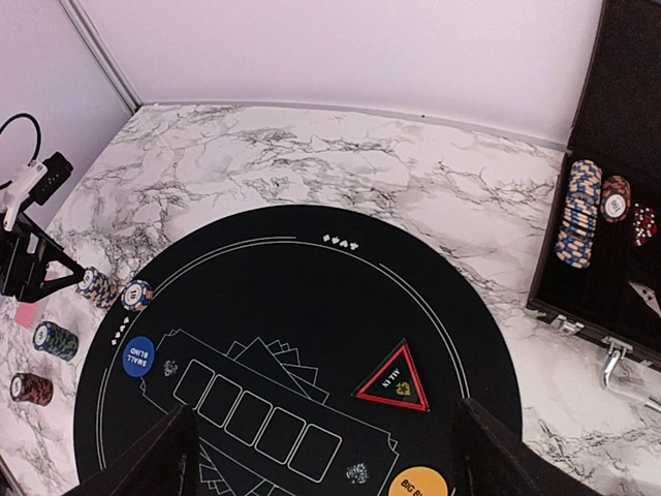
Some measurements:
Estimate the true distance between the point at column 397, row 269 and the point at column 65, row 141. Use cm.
The actual distance between the point at column 397, row 269 and the point at column 65, row 141 is close to 70.6 cm.
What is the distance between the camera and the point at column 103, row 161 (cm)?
From the lens, the point at column 103, row 161 is about 60.7 cm away.
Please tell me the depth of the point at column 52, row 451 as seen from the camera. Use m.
In camera coordinates, the point at column 52, row 451 has a depth of 0.312 m.
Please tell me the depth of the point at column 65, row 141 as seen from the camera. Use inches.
The distance between the lens and the point at column 65, row 141 is 23.5 in.
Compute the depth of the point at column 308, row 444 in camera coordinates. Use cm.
The estimated depth of the point at column 308, row 444 from the camera is 27.8 cm.
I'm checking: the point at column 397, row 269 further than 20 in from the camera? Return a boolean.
false
